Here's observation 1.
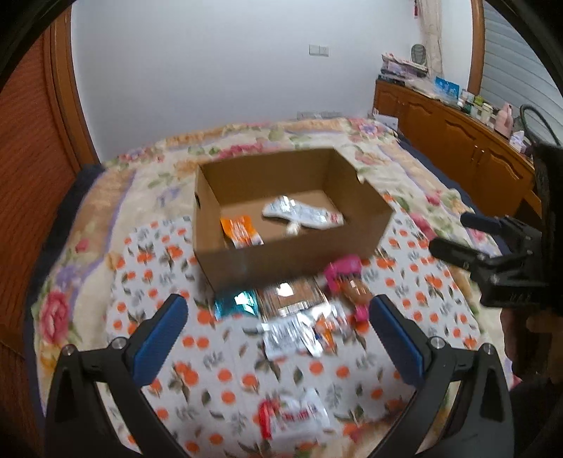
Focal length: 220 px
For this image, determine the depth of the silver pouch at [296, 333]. Approx. 29.1 centimetres.
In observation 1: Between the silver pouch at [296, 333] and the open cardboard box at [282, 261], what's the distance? Approx. 10.9 centimetres.
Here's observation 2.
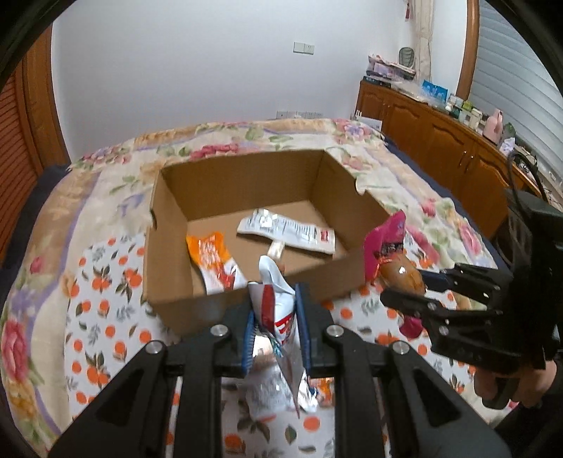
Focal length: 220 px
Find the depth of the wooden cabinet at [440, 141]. Approx. 101.2 centimetres.
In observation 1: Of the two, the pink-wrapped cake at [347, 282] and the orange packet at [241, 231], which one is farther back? The orange packet.
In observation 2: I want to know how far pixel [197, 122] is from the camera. Approx. 141.1 centimetres.
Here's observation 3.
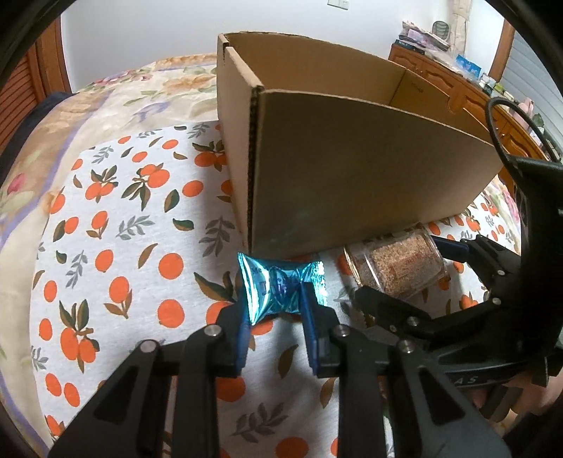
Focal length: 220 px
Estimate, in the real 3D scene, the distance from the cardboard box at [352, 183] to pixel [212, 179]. Approx. 14.5 centimetres.
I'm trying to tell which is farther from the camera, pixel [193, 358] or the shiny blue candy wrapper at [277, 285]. The shiny blue candy wrapper at [277, 285].
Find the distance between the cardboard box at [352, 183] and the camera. Approx. 9.8 centimetres.
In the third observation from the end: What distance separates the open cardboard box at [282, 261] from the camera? Approx. 31.4 centimetres.
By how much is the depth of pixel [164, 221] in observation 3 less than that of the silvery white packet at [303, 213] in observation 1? 29.2 centimetres.
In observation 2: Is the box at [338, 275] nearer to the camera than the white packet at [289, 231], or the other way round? The box.
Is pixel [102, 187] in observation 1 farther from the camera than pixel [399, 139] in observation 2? No.
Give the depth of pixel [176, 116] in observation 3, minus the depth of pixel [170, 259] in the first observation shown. -8.1 centimetres.
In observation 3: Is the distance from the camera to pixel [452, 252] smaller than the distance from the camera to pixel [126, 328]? No.
